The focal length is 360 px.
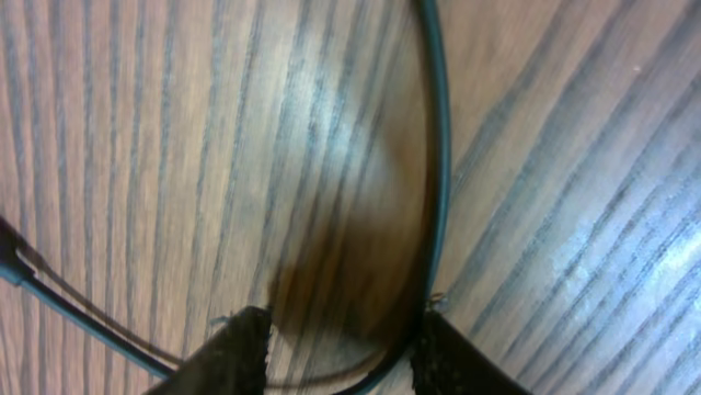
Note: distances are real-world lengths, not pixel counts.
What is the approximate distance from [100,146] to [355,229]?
0.252ft

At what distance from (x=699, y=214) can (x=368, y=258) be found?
7.2cm

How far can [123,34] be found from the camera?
89mm

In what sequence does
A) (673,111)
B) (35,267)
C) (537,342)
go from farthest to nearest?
(35,267) > (537,342) > (673,111)

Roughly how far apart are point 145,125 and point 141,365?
8.6 centimetres

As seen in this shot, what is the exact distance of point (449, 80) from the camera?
0.08 meters

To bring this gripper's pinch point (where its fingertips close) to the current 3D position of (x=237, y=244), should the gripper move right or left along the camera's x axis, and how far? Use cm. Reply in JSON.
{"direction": "left", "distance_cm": 3.1}

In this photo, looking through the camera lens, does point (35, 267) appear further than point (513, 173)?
Yes

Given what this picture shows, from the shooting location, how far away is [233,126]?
90 mm

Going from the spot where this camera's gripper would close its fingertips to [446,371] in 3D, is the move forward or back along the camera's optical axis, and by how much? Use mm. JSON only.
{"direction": "back", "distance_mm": 21}

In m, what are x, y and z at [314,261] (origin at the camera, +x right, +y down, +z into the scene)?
(-0.009, 0.018, 0.097)

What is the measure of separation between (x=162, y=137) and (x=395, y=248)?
0.07 meters

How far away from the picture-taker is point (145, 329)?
12.0 cm

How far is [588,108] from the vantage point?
73 millimetres

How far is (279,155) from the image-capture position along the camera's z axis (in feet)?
0.30

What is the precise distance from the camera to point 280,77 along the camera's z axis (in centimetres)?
8.4

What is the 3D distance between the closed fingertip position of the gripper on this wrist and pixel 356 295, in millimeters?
8

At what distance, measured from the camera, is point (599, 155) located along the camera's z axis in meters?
0.07

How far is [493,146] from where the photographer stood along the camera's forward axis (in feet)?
0.26

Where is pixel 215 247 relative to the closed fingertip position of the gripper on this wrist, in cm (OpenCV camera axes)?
(-3.8, -2.0, 0.8)

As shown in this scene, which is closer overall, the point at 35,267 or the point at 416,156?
the point at 416,156

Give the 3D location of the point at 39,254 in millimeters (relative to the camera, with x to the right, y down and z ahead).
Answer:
(-104, 20, 119)

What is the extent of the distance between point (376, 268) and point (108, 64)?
0.09 meters

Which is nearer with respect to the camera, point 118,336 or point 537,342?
point 537,342

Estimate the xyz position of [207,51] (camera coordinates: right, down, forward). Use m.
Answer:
(-0.034, -0.035, 0.086)

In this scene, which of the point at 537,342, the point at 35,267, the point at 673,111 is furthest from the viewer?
the point at 35,267

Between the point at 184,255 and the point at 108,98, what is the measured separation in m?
0.05
